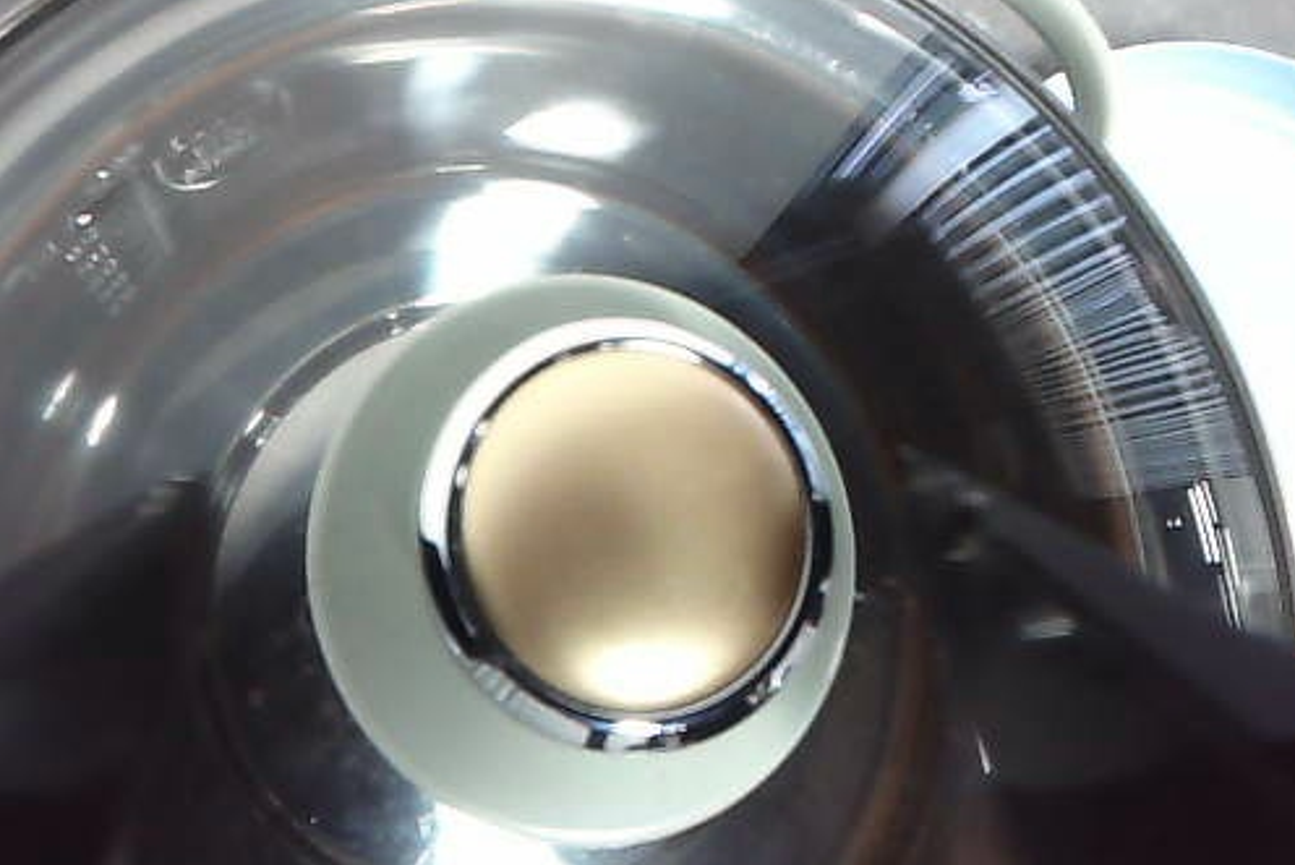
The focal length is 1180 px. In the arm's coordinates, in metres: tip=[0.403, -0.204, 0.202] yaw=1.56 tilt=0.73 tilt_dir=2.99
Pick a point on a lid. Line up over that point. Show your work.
Lid: pixel (236, 207)
Where the gripper would land: (558, 502)
Offset right in the image ≈ -0.052 m
Offset up in the image ≈ 0.067 m
Image right, in the arm's axes = (cos(yaw), sin(yaw)) = (cos(1.56), sin(1.56)) = (0.011, 1.000)
Image up, in the arm's axes = (-sin(yaw), cos(yaw)) = (-1.000, 0.011)
Move = offset right × image right + offset up × image up = -0.052 × (0.011, 1.000) + 0.067 × (-1.000, 0.011) = (-0.068, -0.051) m
Goal = tip + move = (0.403, -0.204) + (-0.068, -0.051) = (0.335, -0.255) m
Length of the move = √((-0.068)² + (-0.051)²) = 0.085 m
Already lined up (within 0.02 m)? 0.085 ≥ 0.02, so no
